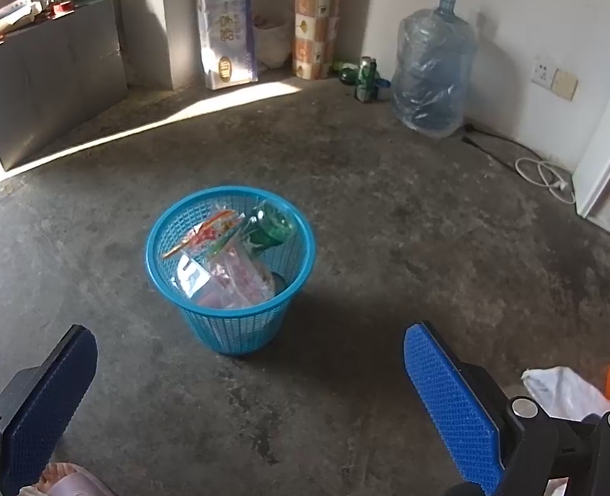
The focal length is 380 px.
Is the surface at (315, 188) less than 200cm away from where the picture was taken?
=> Yes.
The surface at (573, 238) or the surface at (267, 95), farther from camera?
=> The surface at (267, 95).
The surface at (398, 238) is how far from the surface at (312, 193), in cm?
=> 24.0cm.
How far back from the lens is the surface at (312, 193), in cm?
=> 95.0cm.
Tell me how far it is between the surface at (206, 204) and the surface at (315, 188). Answer in cm.
=> 40.1cm.
Depth difference? the surface at (198, 87) vs. the surface at (206, 204). Answer in cm.
=> 66.4cm.
